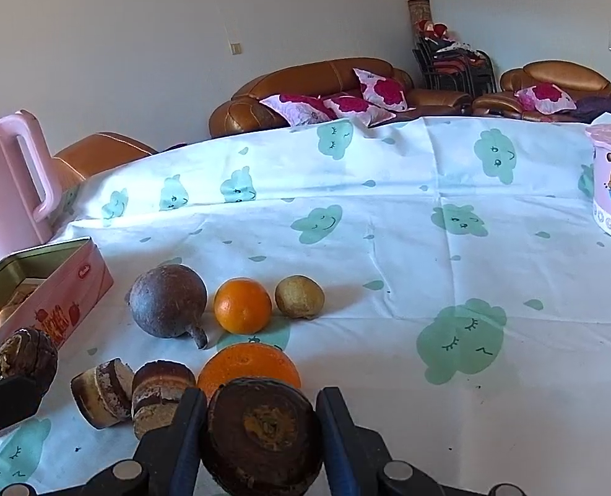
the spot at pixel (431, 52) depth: 340cm
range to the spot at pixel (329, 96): 275cm
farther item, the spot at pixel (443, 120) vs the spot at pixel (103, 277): The spot at pixel (443, 120)
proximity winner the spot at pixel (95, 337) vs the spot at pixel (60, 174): The spot at pixel (95, 337)
